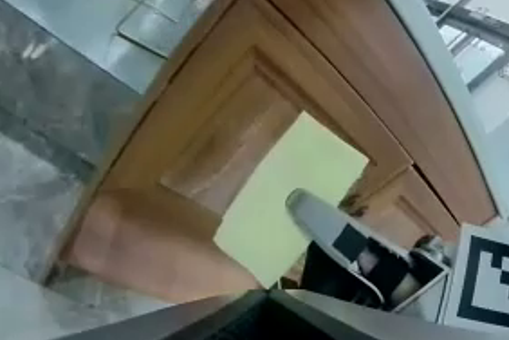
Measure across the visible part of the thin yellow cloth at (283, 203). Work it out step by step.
True span ≈ 13.5 cm
Endpoints: (240, 261), (334, 136)
Span in pixels = √((334 − 240)² + (261 − 136)²) = 156 px
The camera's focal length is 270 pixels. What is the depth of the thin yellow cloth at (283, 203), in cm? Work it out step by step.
Depth = focal length × true span / span in pixels = 270 × 13.5 / 156 = 23.4 cm
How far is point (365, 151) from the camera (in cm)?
29.6
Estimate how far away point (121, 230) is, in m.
0.555
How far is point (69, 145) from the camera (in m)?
0.694
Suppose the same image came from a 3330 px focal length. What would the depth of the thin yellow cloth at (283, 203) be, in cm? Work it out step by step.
Depth = focal length × true span / span in pixels = 3330 × 13.5 / 156 = 288.2 cm
